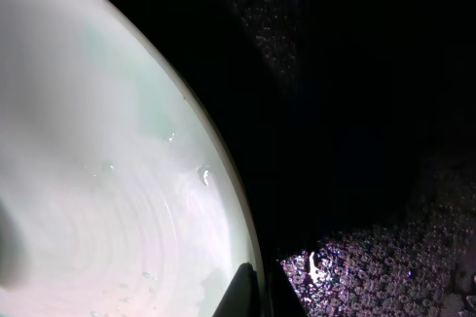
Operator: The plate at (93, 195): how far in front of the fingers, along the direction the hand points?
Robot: Roughly 27 mm.
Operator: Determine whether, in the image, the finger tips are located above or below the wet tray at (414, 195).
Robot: Below.
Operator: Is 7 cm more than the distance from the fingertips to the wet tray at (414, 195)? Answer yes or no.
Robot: Yes.
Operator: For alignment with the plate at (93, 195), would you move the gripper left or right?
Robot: Left.
